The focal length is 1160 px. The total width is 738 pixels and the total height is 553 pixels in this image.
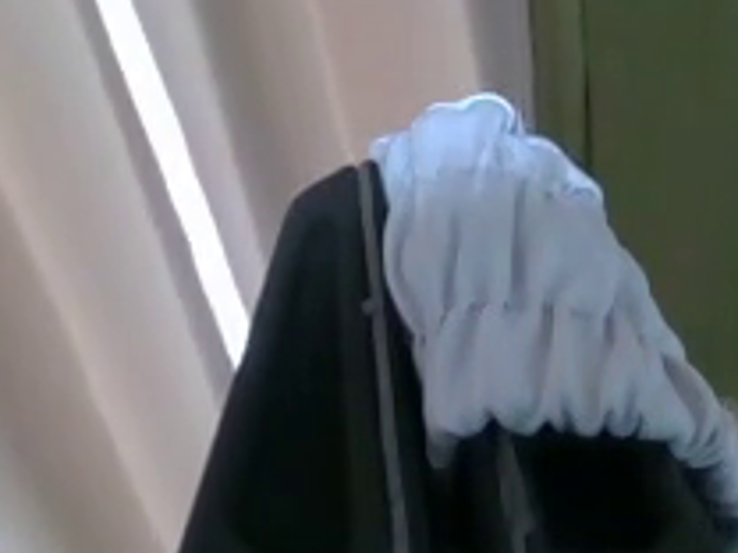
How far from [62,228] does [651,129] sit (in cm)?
39.6

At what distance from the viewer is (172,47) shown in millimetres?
713

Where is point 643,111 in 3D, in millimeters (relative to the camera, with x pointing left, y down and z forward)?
(-169, -103, 731)

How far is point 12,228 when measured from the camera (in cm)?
79.3

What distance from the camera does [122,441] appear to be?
947 millimetres

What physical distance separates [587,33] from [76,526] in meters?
0.579

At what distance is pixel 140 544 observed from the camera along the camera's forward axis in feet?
3.367

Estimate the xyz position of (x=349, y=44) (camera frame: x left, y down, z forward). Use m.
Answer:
(0.015, -0.153, 0.762)

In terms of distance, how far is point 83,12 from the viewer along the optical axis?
26.80 inches

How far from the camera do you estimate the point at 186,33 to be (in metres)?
0.708

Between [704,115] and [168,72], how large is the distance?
327mm

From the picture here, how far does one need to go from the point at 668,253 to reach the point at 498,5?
0.199 metres

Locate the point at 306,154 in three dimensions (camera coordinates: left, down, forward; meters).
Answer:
(0.045, -0.085, 0.802)

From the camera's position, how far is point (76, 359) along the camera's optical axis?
34.80 inches

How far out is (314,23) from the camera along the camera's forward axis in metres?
0.746

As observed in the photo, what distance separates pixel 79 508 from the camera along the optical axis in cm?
96.0

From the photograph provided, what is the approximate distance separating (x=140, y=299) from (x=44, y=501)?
219 mm
